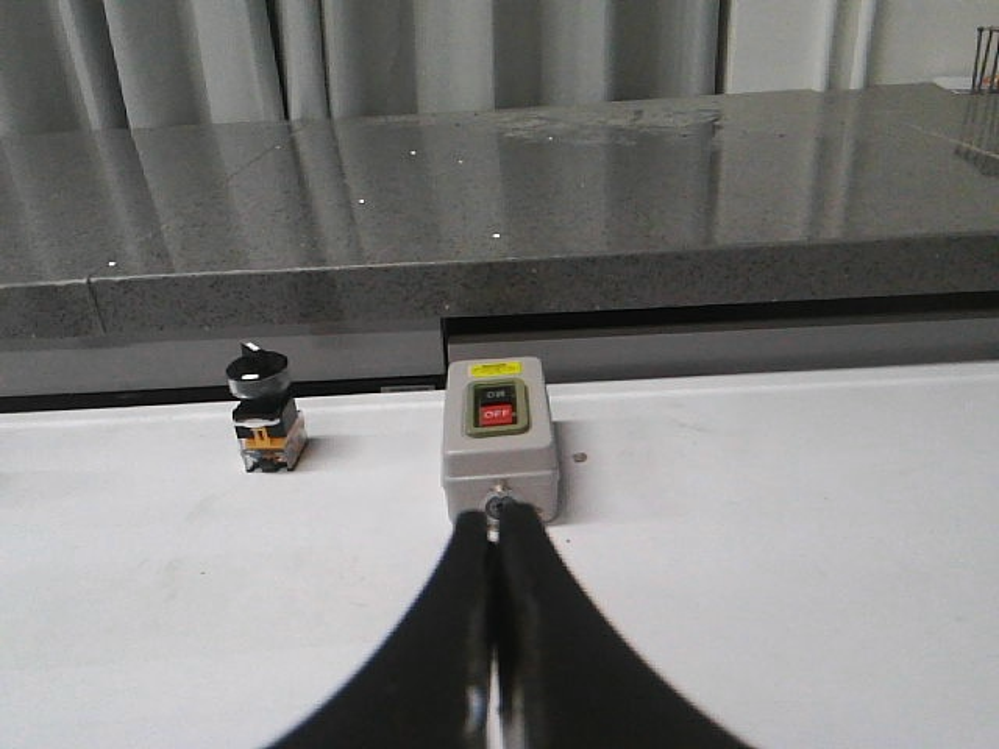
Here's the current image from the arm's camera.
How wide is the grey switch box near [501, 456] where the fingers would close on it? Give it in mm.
My estimate is 56 mm.
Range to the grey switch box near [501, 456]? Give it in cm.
Close to 37.6 cm.
